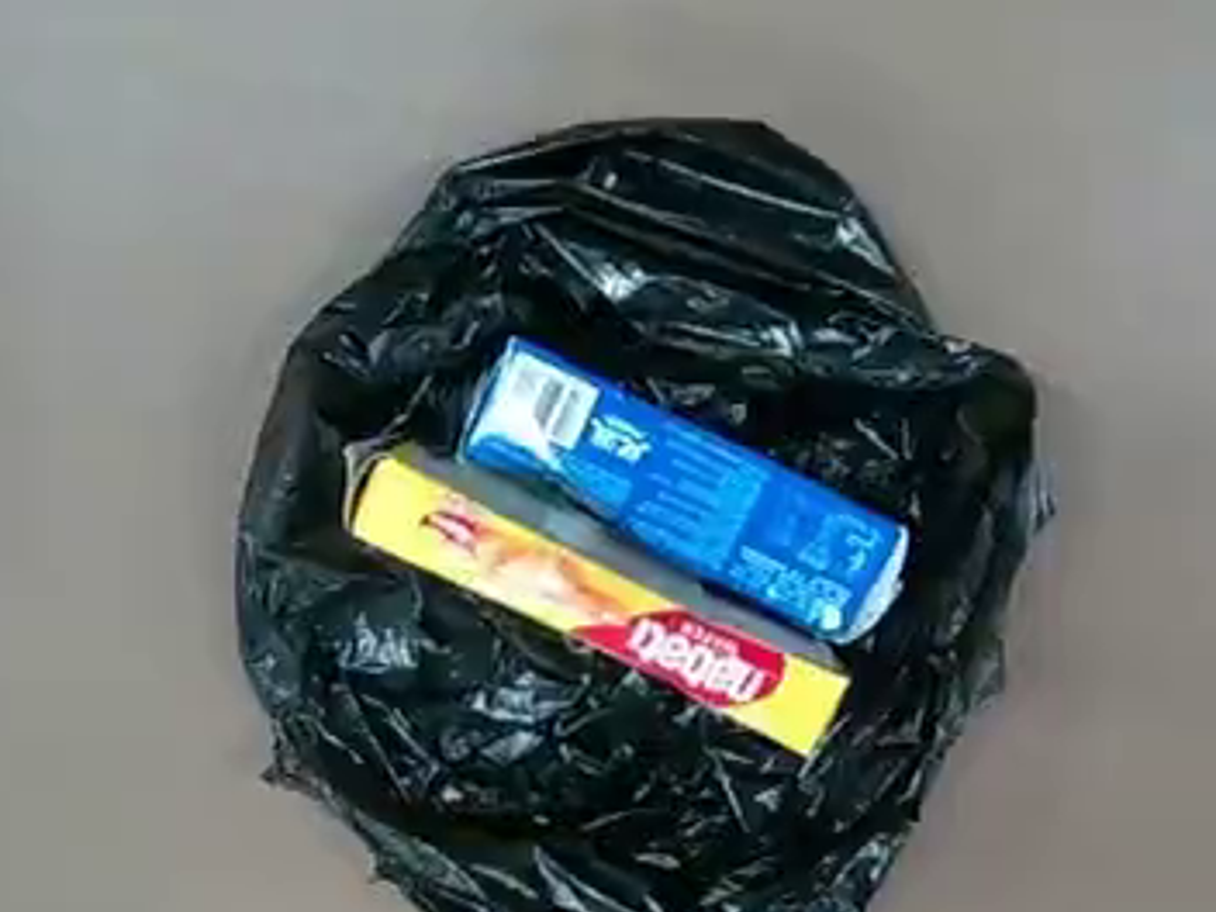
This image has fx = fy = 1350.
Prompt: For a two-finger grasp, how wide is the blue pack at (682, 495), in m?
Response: 0.051 metres.

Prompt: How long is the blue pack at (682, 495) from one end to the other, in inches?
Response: 7.3 inches.

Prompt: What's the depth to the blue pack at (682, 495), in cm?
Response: 53.3 centimetres.

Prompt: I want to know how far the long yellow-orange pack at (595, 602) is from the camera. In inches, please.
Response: 20.0 inches.

